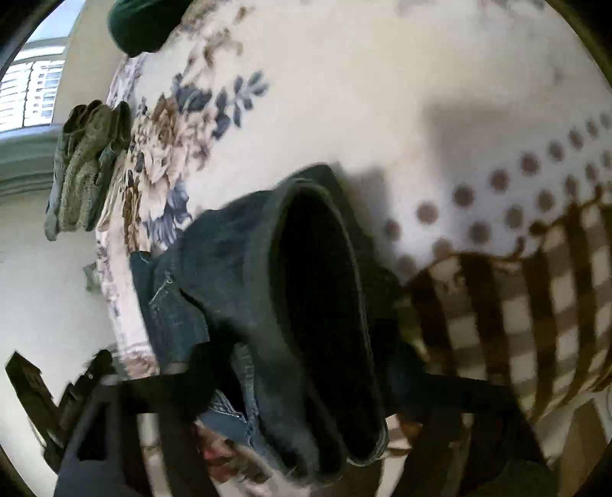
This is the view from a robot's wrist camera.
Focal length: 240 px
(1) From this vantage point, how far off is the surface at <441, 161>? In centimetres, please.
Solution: 8.9 centimetres
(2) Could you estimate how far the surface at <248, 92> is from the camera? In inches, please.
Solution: 5.7 inches
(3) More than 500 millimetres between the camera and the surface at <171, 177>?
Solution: No
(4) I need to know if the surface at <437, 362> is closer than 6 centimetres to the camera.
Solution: No
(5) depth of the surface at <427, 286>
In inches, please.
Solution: 4.0 inches
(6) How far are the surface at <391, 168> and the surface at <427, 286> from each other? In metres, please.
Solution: 0.059 metres
